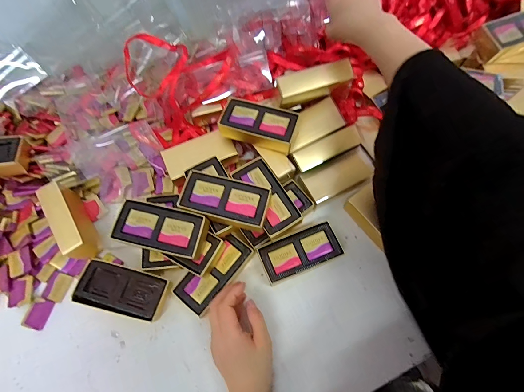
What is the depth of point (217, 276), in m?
0.385
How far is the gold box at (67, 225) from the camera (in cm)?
41.5
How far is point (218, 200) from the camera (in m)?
0.365
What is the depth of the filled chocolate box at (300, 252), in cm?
41.0
